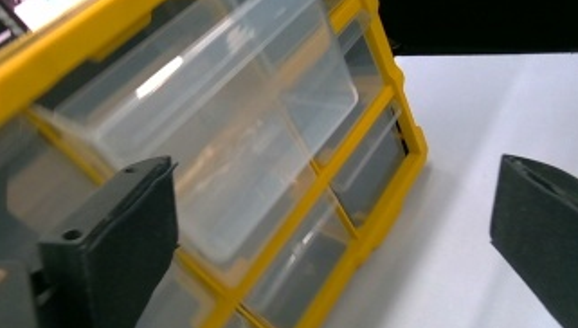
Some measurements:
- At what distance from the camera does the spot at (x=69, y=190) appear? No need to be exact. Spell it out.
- Twenty centimetres
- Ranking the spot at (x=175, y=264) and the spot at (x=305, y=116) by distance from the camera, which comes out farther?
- The spot at (x=175, y=264)
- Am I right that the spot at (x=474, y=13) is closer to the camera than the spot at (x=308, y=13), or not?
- No
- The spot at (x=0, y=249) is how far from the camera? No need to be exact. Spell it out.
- Eighteen centimetres
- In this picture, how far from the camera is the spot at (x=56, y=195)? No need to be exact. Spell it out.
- Nineteen centimetres
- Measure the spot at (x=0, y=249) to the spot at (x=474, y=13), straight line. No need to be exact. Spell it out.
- One hundred thirty-one centimetres
